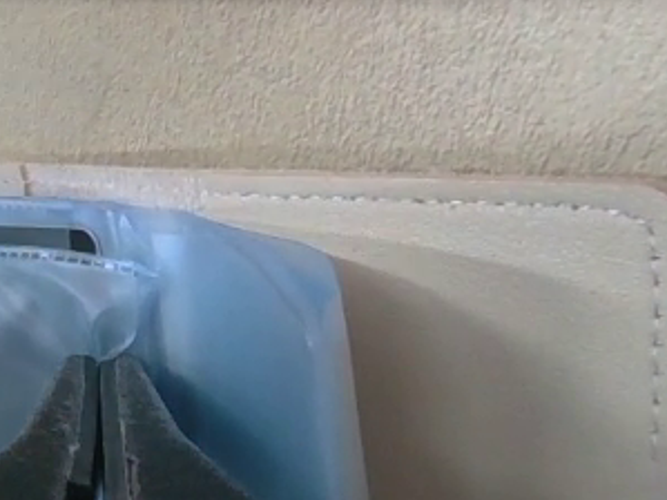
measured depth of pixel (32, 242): 15.4cm
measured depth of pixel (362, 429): 12.9cm
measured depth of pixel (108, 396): 12.0cm
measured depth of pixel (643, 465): 11.0cm
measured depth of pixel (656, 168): 10.4cm
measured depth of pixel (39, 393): 15.0cm
